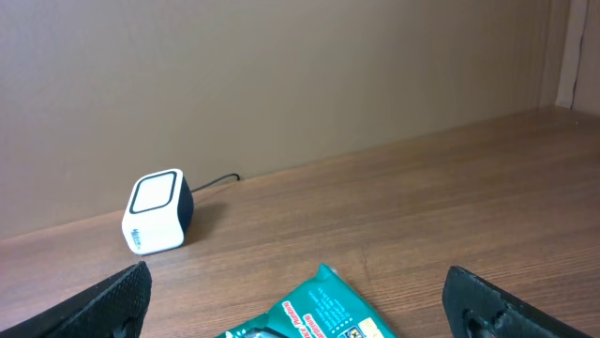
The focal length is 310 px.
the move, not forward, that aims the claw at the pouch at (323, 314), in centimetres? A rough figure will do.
Right 2 centimetres and down 16 centimetres
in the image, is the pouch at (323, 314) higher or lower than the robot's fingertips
Lower
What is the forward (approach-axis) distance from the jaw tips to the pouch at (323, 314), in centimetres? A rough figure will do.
12 centimetres
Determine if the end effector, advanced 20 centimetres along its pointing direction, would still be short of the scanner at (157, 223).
Yes
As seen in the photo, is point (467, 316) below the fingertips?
Yes
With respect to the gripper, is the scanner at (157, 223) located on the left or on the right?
Left
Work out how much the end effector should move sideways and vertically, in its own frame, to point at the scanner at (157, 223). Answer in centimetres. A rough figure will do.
Left 21 centimetres and down 19 centimetres
